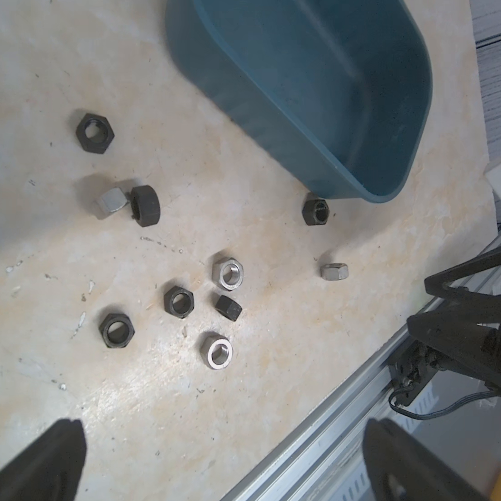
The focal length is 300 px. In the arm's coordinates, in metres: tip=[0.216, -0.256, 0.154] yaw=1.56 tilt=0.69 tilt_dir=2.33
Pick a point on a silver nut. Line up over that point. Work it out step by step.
Silver nut: at (226, 268)
Where the gripper would land: (115, 328)
Offset right in the image ~ 0.091 m
Offset up in the image ~ 0.037 m
Image right, in the arm's axes = (cos(yaw), sin(yaw)) = (cos(1.56), sin(1.56)) = (0.011, 1.000)
Image up, in the arm's axes = (-sin(yaw), cos(yaw)) = (-1.000, 0.011)
Move = offset right * image right + offset up * image up = 0.091 * (0.011, 1.000) + 0.037 * (-1.000, 0.011) = (-0.036, 0.091) m
Goal = tip + move = (0.216, -0.256) + (-0.036, 0.091) = (0.180, -0.165) m
Length of the move = sqrt((-0.036)**2 + 0.091**2) = 0.098 m
Lined up already (within 0.02 m)? 0.098 >= 0.02, so no
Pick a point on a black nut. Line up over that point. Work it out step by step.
Black nut: at (94, 143)
Where the gripper would land: (115, 328)
Offset right in the image ~ -0.014 m
Offset up in the image ~ 0.117 m
Image right, in the arm's axes = (cos(yaw), sin(yaw)) = (cos(1.56), sin(1.56)) = (0.011, 1.000)
Image up, in the arm's axes = (-sin(yaw), cos(yaw)) = (-1.000, 0.011)
Move = offset right * image right + offset up * image up = -0.014 * (0.011, 1.000) + 0.117 * (-1.000, 0.011) = (-0.117, -0.013) m
Goal = tip + move = (0.216, -0.256) + (-0.117, -0.013) = (0.099, -0.269) m
Length of the move = sqrt((-0.117)**2 + (-0.013)**2) = 0.118 m
Lined up already (within 0.02 m)? 0.118 >= 0.02, so no
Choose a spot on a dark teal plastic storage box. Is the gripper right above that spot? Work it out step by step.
Dark teal plastic storage box: at (299, 45)
Where the gripper would land: (115, 328)
Offset right in the image ~ 0.169 m
Offset up in the image ~ 0.232 m
Image right, in the arm's axes = (cos(yaw), sin(yaw)) = (cos(1.56), sin(1.56)) = (0.011, 1.000)
Image up, in the arm's axes = (-sin(yaw), cos(yaw)) = (-1.000, 0.011)
Move = offset right * image right + offset up * image up = 0.169 * (0.011, 1.000) + 0.232 * (-1.000, 0.011) = (-0.230, 0.172) m
Goal = tip + move = (0.216, -0.256) + (-0.230, 0.172) = (-0.014, -0.084) m
Length of the move = sqrt((-0.230)**2 + 0.172**2) = 0.287 m
Lined up (within 0.02 m)? 0.287 >= 0.02, so no
